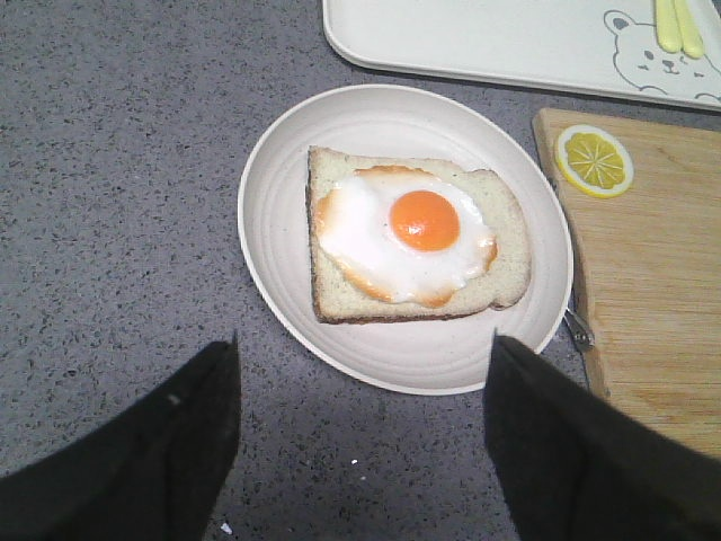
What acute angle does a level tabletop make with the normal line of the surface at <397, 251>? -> 84°
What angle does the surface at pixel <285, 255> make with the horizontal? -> 21°
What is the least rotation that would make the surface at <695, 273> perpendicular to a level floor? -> 86°
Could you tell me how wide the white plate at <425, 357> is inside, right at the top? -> 188 millimeters
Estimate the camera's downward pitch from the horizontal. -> 61°
